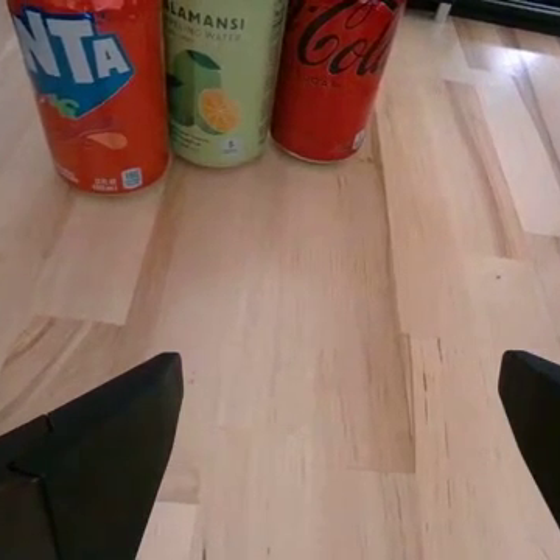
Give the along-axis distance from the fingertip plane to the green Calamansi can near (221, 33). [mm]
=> 178 mm
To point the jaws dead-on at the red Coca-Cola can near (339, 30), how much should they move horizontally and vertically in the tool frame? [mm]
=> Right by 10 mm, up by 88 mm
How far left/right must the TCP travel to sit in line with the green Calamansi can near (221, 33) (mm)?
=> Left by 49 mm
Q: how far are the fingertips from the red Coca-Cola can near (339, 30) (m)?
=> 0.217 m
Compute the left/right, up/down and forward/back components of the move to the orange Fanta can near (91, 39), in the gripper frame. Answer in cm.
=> Left by 10.0 cm, up by 7.8 cm, forward by 14.1 cm
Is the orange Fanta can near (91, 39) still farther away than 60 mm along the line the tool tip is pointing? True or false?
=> True
